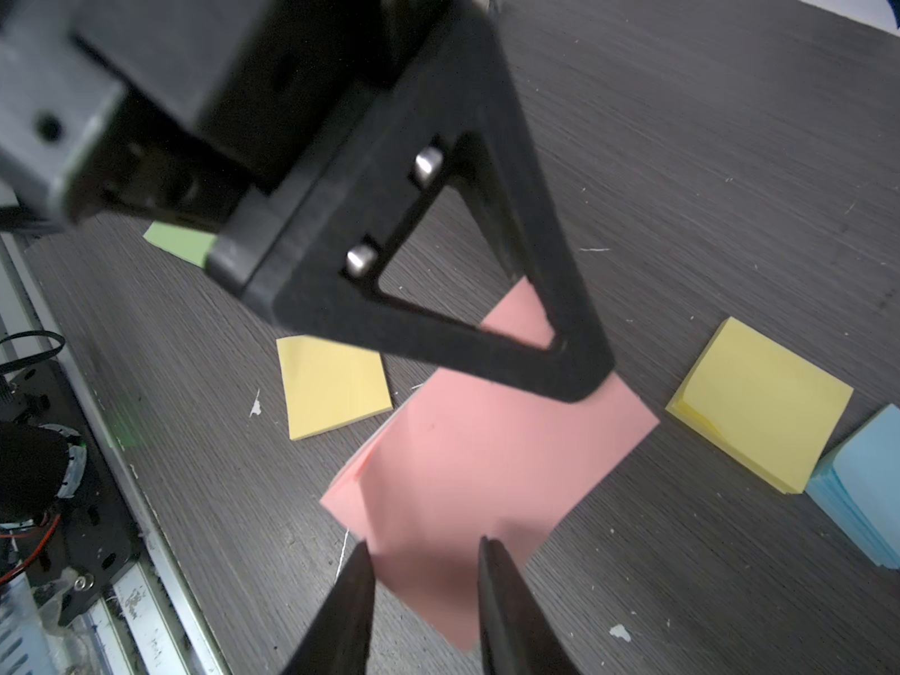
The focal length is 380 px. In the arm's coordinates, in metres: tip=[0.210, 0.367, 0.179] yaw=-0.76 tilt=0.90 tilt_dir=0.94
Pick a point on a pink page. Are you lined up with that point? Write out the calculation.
Pink page: at (485, 458)
Where the gripper would land if it went straight down: (436, 556)
Error right in the image: about 0.013 m
Error up in the image: about 0.022 m
Image right, in the arm's axes = (cos(yaw), sin(yaw)) = (cos(-0.76), sin(-0.76)) = (0.725, -0.689)
Image up, in the arm's axes = (-sin(yaw), cos(yaw)) = (0.689, 0.725)
Move = error right * image right + error up * image up = 0.013 * (0.725, -0.689) + 0.022 * (0.689, 0.725) = (0.025, 0.007) m
Goal = tip + move = (0.210, 0.367) + (0.025, 0.007) = (0.235, 0.374) m
Distance to move = sqrt(0.025^2 + 0.007^2) = 0.026 m
Lined up (within 0.02 m)? 0.026 >= 0.02, so no
